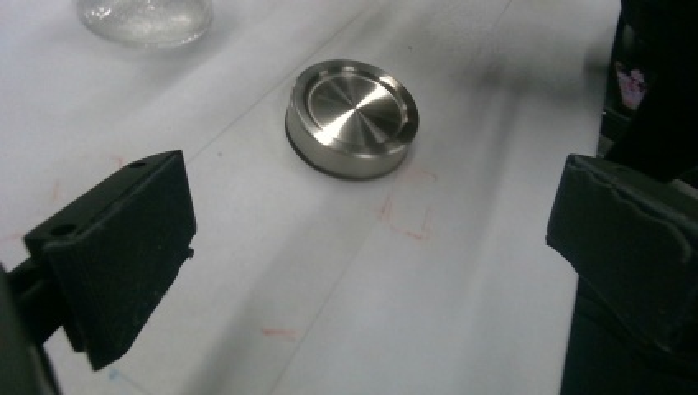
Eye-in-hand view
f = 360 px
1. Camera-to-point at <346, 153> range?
177 millimeters
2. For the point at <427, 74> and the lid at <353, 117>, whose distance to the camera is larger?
the point at <427, 74>
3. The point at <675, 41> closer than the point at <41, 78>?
no
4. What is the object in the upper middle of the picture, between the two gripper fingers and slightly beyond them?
A round metal lid
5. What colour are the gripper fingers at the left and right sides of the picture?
The gripper fingers are black.
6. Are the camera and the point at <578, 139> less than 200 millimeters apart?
no
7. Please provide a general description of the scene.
A round, shiny metal object rests on a pale surface that bears faint lines and reddish marks. Part of a clear, transparent object is visible at the upper left, and two dark gripper fingers extend into view from the left and right sides. The area beyond the surface on the right is mostly dark.
